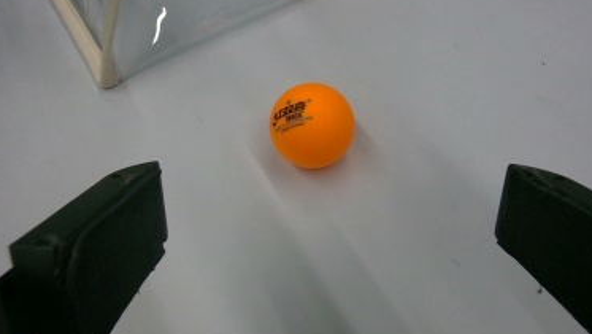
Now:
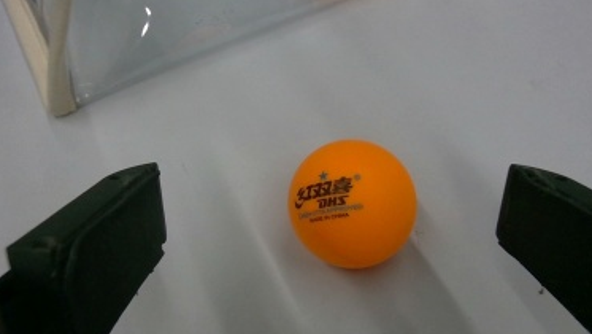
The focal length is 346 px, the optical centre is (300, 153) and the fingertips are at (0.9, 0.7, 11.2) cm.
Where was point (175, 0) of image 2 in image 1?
[184, 1]
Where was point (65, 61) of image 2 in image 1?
[114, 45]
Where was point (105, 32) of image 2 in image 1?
[134, 28]
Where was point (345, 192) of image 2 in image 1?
[302, 109]
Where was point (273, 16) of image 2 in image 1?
[259, 8]
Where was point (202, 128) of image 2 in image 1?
[210, 91]
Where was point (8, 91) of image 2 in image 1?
[68, 73]
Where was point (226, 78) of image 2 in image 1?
[225, 56]
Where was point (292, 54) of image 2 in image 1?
[274, 36]
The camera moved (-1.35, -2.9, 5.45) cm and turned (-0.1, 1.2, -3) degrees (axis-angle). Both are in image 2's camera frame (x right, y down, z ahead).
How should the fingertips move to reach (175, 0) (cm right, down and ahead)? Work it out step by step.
In image 1: (184, 1)
Lens distortion: small
With the camera's turn undone = (184, 1) rotated by (0.1, -1.2, 3) degrees = (184, -7)
Shift in x = 184 - 175 = 9 px, too small to triangulate
Estimated depth ≈ 18.3 cm
Right of the camera = (x - centre x) × depth / focal length = (175 - 300) × 18.3 / 346 = -6.6 cm
Down from the camera = (y - centre y) × depth / focal length = (0 - 153) × 18.3 / 346 = -8.1 cm
From the fingertips = (right, down, depth) - fingertips = (-6.6, -8.1, 18.3) - (0.9, 0.7, 11.2) = (-7.5, -8.8, 7.1) cm
Would closing now pinch that exact spot? no
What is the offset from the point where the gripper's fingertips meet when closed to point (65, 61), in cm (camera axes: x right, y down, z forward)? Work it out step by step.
In image 1: (114, 45)
Lens distortion: small
With the camera's turn undone = (114, 45) rotated by (0.1, -1.2, 3) degrees = (110, 33)
Shift in x = 110 - 65 = 45 px
Pixels from centre = 110 - 300 = -190 px
Depth = (focal length × move right - pixels from centre × move ahead) / shift = (346 × (-1.35) - (-190) × 5.45) / 45 = (-467.1 - (-1035.5)) / 45 = 568.4 / 45 = 12.6 cm
Right of the camera = (x - centre x) × depth / focal length = (65 - 300) × 12.6 / 346 = -8.6 cm
Down from the camera = (y - centre y) × depth / focal length = (61 - 153) × 12.6 / 346 = -3.4 cm
From the fingertips = (right, down, depth) - fingertips = (-8.6, -3.4, 12.6) - (0.9, 0.7, 11.2) = (-9.5, -4.1, 1.4) cm
Would closing now pinch that exact spot? no
